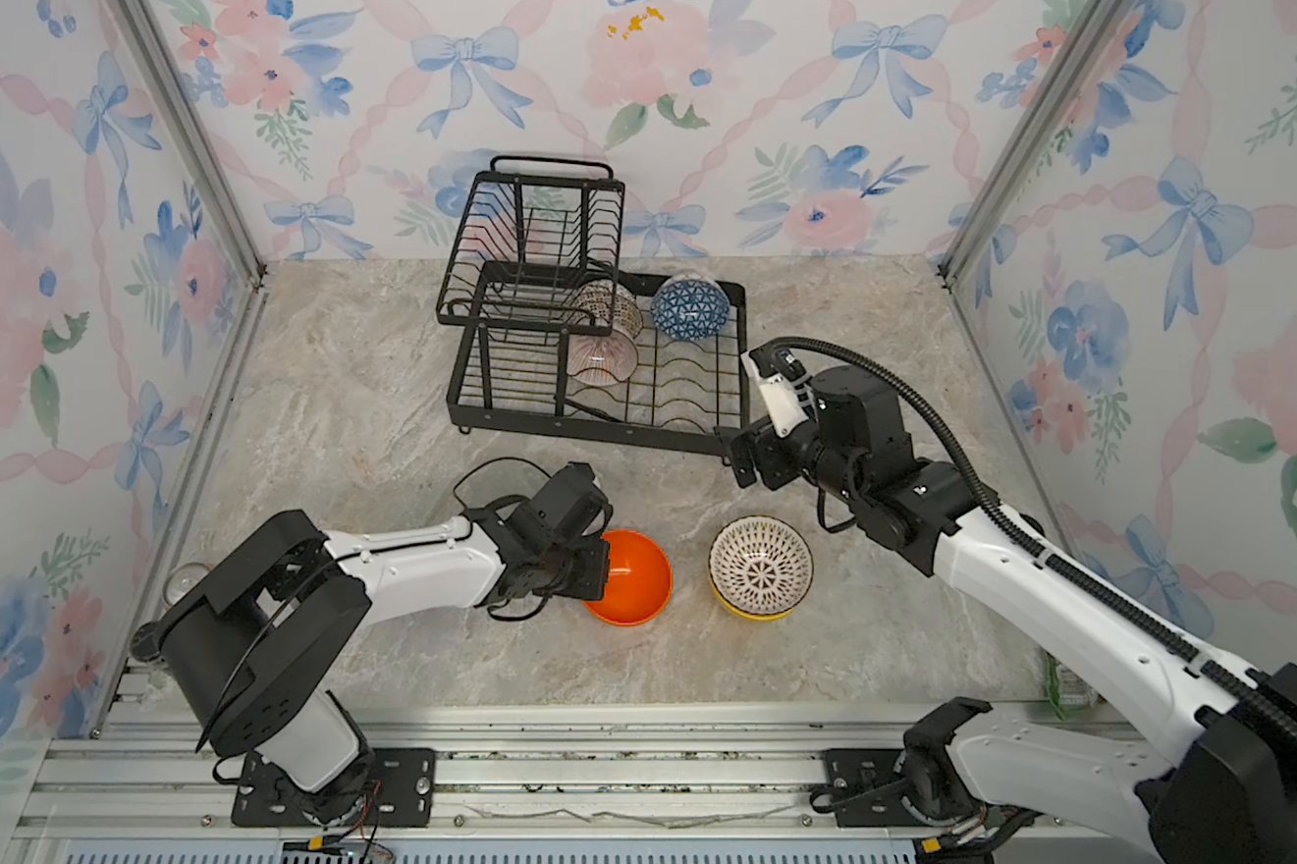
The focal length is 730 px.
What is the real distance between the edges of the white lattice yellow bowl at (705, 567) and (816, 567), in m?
0.124
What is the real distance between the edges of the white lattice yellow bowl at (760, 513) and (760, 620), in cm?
11.8
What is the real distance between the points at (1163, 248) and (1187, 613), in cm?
40.5
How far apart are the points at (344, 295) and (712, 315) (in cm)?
59.0
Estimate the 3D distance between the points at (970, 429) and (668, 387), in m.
0.428
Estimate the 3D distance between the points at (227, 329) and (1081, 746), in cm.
118.6
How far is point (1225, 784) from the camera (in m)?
0.391
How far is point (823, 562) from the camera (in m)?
0.912
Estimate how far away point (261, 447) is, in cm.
100.9
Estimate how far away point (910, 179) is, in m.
1.142
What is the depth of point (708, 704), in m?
0.810
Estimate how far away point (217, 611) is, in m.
0.465
